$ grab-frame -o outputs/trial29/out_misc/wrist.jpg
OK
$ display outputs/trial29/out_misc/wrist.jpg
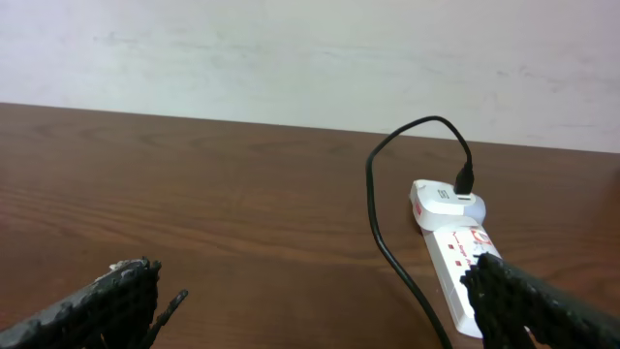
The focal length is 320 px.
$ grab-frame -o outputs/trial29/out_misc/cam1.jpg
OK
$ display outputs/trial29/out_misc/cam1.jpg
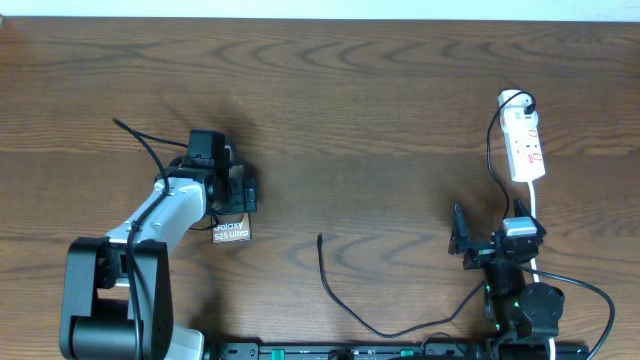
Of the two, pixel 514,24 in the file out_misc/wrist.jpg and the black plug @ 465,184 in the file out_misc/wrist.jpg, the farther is pixel 514,24 in the file out_misc/wrist.jpg.
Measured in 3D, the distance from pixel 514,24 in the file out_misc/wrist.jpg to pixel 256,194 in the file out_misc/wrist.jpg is 49.1 cm.
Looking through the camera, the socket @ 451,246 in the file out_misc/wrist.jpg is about 31.4 cm away.
